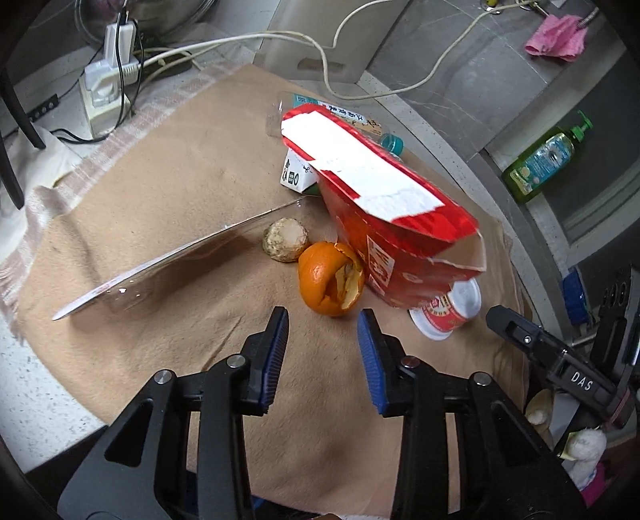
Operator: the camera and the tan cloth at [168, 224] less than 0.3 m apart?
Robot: yep
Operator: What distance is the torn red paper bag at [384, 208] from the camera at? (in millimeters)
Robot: 63 mm, roughly.
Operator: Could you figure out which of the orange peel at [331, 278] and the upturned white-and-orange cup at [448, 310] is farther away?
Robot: The upturned white-and-orange cup is further away.
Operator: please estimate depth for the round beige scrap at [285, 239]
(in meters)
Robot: Maybe 0.182 m.
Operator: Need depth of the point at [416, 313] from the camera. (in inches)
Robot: Somewhere near 8.3 in.
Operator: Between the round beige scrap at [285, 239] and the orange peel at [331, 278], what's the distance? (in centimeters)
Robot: The distance is about 4.9 cm.
